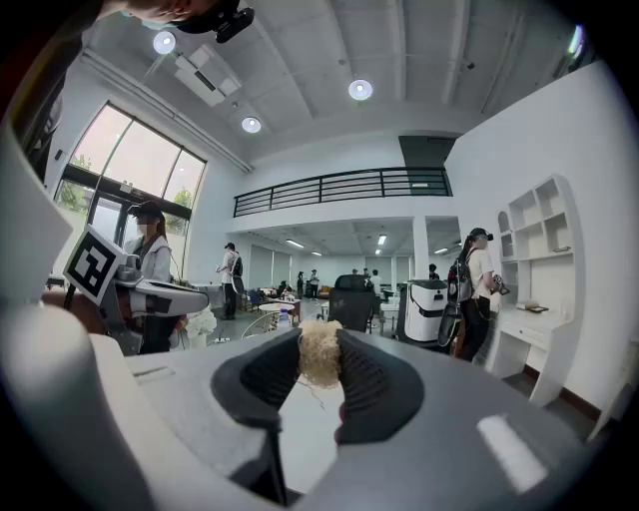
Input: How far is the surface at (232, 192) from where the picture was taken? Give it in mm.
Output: 4582
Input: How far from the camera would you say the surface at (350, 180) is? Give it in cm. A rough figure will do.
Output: 351
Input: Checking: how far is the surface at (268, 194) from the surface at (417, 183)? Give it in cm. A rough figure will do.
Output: 408
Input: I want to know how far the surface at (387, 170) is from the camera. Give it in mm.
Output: 3234
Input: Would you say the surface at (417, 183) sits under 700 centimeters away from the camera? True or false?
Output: true
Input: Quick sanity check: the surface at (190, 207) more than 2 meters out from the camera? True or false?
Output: true
